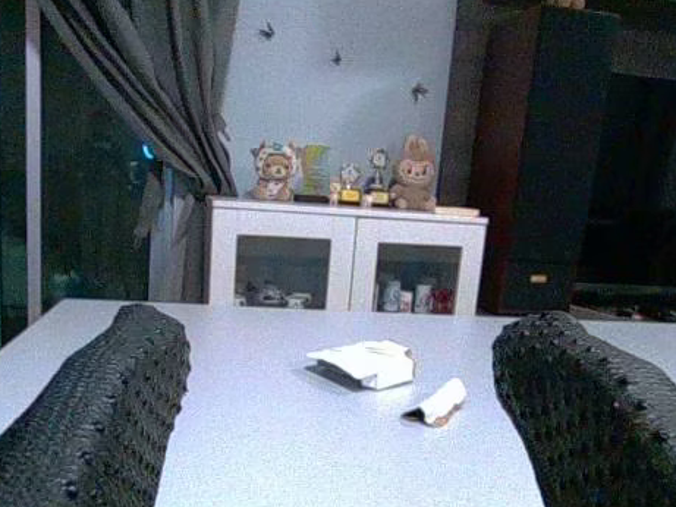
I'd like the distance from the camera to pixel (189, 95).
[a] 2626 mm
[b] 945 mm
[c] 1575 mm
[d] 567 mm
c
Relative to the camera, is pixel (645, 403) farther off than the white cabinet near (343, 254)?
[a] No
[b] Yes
a
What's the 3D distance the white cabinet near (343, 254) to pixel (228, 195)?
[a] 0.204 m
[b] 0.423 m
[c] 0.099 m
b
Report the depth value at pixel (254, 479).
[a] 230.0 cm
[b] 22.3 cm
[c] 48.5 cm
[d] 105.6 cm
c
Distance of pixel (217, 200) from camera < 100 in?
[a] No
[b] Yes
b
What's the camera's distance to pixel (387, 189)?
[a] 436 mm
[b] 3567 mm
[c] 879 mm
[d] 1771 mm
d
